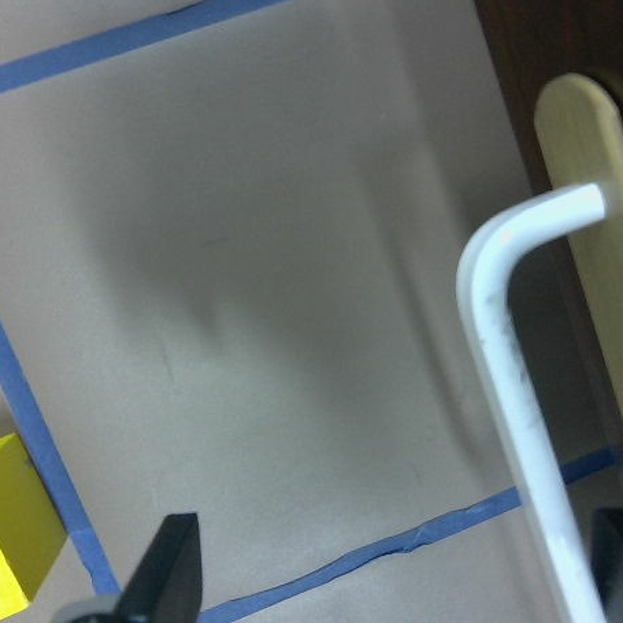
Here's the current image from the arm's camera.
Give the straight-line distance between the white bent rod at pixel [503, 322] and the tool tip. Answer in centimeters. About 5.9 centimeters.
